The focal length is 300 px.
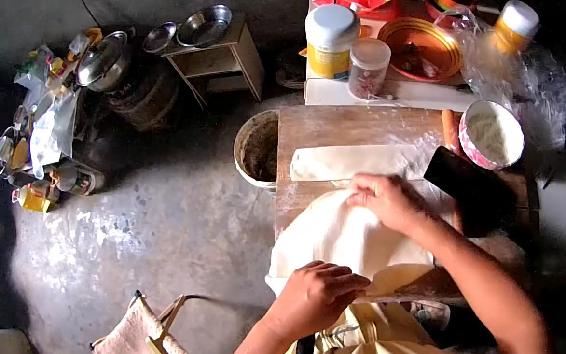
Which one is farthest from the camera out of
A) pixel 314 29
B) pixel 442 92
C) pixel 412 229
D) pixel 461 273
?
pixel 442 92

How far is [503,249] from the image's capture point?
0.430 metres

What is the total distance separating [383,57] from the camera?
0.491m

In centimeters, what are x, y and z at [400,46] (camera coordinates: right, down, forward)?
(25.5, -31.1, 60.1)

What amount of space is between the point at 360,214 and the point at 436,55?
0.430 m

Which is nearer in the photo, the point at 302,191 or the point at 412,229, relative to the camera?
the point at 412,229

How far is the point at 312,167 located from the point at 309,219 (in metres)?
0.106

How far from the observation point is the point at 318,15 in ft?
1.611

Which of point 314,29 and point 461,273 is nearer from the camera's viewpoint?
point 461,273

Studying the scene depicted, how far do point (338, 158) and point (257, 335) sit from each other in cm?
33.7

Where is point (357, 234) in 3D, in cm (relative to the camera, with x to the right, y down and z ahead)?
(12.2, 9.2, 46.8)

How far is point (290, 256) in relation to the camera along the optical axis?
49.8 cm

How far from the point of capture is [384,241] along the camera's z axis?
46.6 centimetres

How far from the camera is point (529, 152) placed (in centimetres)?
47.8

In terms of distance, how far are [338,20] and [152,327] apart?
3.962 ft

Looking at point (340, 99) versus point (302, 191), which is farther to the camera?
point (340, 99)

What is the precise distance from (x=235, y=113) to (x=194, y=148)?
0.311 meters

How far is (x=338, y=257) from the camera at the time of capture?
47.6 cm

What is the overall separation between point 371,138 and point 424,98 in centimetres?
15.8

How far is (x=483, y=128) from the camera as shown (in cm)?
49.0

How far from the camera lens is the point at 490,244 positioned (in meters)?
0.442

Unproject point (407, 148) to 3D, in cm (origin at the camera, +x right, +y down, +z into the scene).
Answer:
(22.8, -5.8, 51.6)

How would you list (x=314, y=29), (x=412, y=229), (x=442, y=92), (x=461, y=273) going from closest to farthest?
(x=461, y=273), (x=412, y=229), (x=314, y=29), (x=442, y=92)
